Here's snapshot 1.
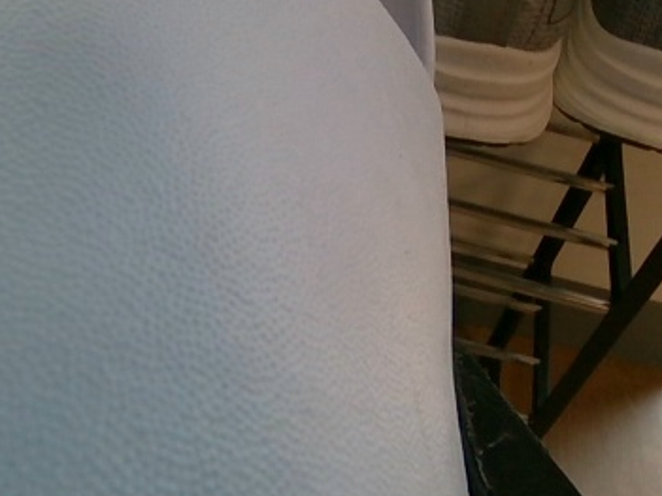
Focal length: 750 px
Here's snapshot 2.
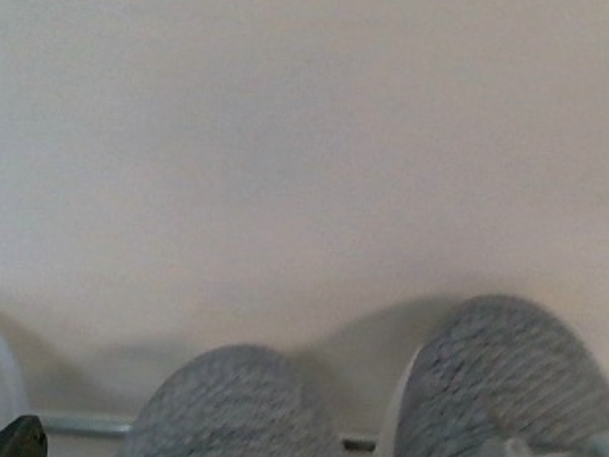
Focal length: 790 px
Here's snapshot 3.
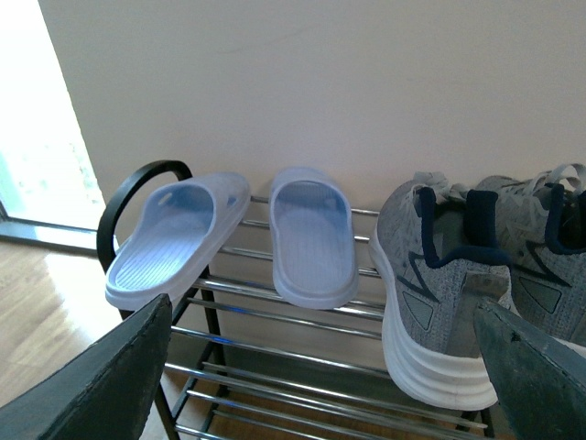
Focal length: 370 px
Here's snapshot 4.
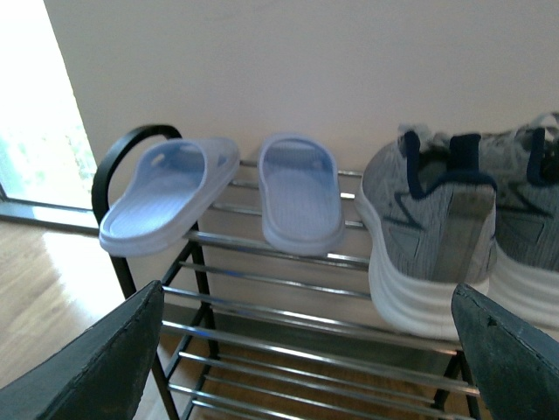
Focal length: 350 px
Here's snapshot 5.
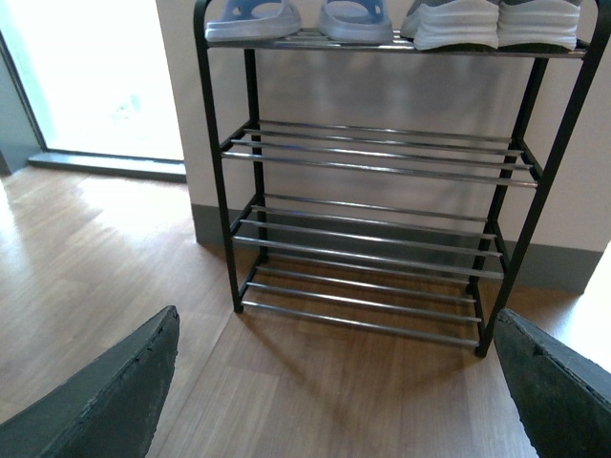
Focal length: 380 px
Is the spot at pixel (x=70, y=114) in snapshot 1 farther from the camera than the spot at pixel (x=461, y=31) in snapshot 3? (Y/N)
N
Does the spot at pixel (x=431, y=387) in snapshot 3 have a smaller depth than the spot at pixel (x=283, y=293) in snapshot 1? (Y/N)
N
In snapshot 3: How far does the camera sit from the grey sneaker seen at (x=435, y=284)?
22.4 centimeters
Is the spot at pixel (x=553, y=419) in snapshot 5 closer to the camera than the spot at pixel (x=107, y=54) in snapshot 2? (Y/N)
Y
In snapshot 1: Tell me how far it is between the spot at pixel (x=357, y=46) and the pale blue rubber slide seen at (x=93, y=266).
3.8 centimeters
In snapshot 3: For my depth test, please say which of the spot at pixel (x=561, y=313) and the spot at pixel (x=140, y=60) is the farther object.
the spot at pixel (x=140, y=60)
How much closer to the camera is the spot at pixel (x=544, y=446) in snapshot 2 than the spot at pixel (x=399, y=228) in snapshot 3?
9.5 centimeters
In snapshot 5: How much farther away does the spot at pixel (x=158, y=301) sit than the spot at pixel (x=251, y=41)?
32.9 centimeters
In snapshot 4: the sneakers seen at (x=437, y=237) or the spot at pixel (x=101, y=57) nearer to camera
the sneakers seen at (x=437, y=237)
